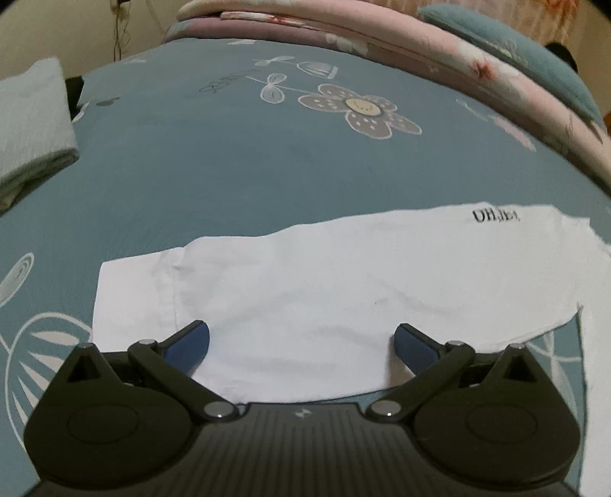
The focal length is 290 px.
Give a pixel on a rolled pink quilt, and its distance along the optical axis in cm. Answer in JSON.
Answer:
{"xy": [401, 34], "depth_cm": 56.4}

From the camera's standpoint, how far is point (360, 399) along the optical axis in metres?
0.132

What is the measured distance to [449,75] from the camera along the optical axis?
60.4cm

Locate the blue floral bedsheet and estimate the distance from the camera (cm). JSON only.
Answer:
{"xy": [228, 168], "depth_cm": 23.2}

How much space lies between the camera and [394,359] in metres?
0.147

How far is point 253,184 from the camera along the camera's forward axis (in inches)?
8.74

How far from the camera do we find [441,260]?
0.193m

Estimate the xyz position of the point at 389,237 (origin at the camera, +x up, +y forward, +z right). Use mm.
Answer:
(15, 201, 63)

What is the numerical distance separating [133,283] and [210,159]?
13.7cm

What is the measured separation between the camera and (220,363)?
0.134 meters

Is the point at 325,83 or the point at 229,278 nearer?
the point at 229,278

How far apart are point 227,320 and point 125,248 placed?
0.305 ft

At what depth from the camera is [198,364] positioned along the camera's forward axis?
0.430ft

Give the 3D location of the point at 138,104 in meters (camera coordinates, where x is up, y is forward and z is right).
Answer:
(0.222, 0.315, -0.237)

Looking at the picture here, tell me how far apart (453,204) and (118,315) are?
11.48 inches

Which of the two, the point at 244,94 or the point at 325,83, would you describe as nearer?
the point at 244,94

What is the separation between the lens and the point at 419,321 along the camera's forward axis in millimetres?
162

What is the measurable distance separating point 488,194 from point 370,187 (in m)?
0.165

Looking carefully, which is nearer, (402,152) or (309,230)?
(309,230)

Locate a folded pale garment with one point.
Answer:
(29, 121)
